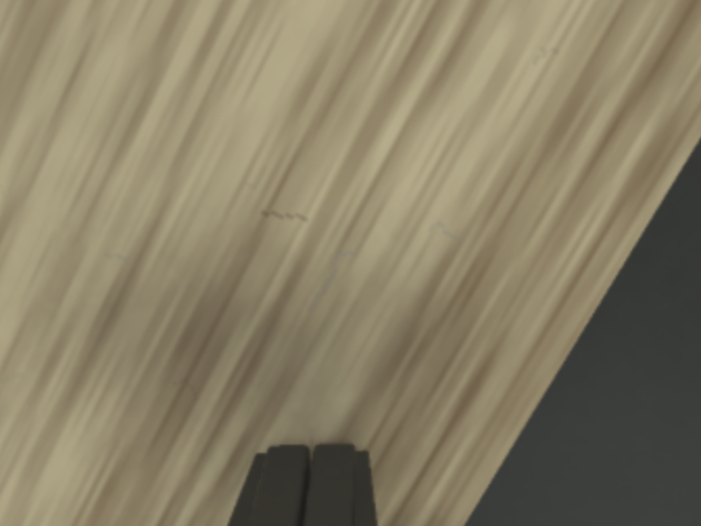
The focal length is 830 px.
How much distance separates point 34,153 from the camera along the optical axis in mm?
130

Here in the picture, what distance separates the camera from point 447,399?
13.6 centimetres

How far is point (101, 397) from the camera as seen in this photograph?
140 millimetres

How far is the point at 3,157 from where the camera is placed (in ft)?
0.427

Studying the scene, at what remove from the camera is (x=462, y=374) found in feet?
0.444

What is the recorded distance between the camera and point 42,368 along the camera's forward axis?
0.455ft
